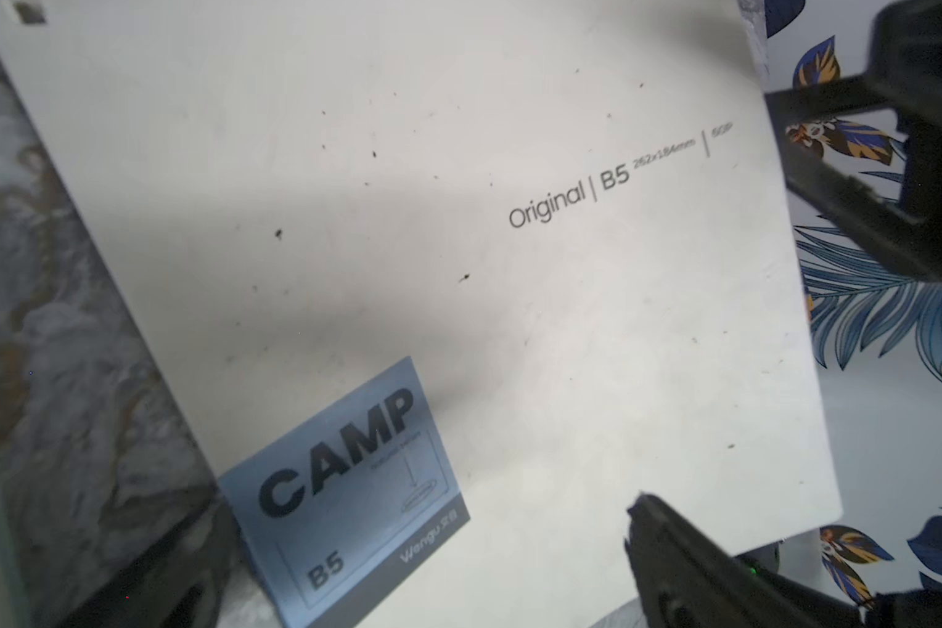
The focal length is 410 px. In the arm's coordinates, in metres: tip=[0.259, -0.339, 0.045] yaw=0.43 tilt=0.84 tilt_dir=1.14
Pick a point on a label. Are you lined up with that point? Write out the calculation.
Label: at (344, 499)
Where the gripper would land, going straight down: (368, 479)
Gap right in the picture ≈ -0.007 m
Gap up in the picture ≈ -0.004 m
Picture right, in the arm's axes = (cos(yaw), sin(yaw)) = (cos(0.43), sin(0.43)) = (0.909, 0.417)
Picture up, in the arm's axes = (-sin(yaw), cos(yaw)) = (-0.417, 0.909)
Move = gap right × picture right + gap up × picture up = -0.007 × (0.909, 0.417) + (-0.004) × (-0.417, 0.909) = (-0.005, -0.007) m
Goal = tip + move = (0.259, -0.339) + (-0.005, -0.007) = (0.254, -0.346) m
Distance to move = √((-0.005)² + (-0.007)²) = 0.009 m
Lined up (within 0.02 m)? 0.009 < 0.02, so yes
